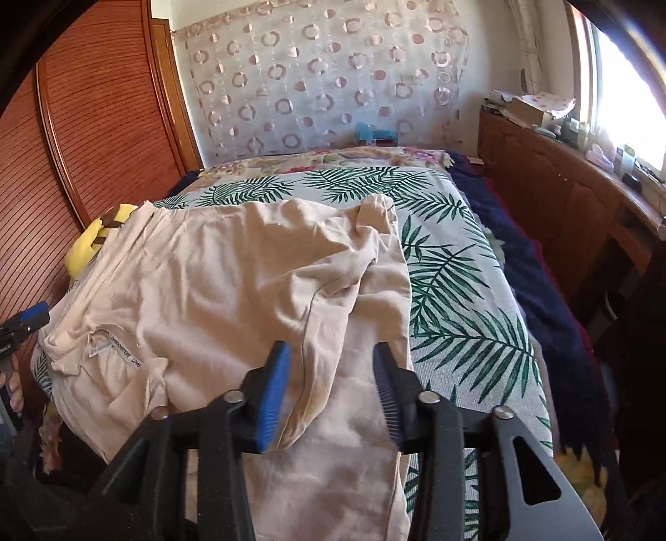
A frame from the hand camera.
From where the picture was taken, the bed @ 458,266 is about 22.0 cm away.
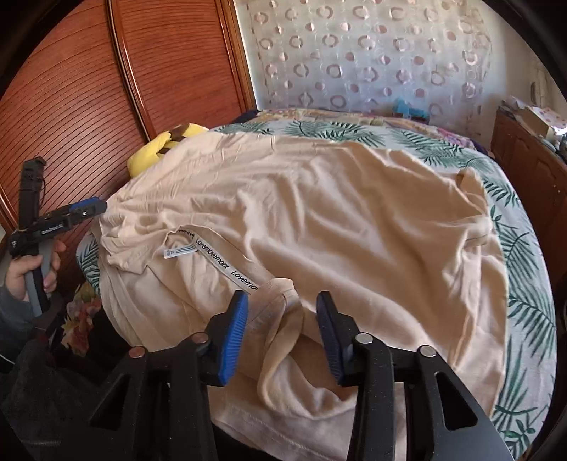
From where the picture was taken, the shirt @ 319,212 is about 19.8 cm away.
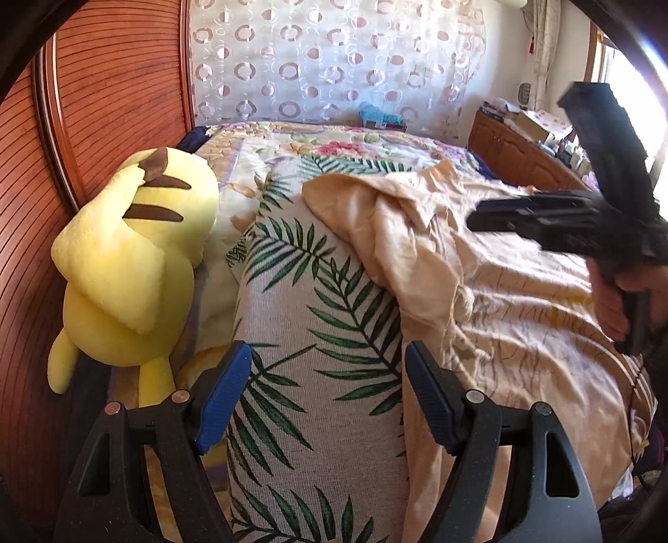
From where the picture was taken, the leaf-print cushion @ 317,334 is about 15.2 cm away.
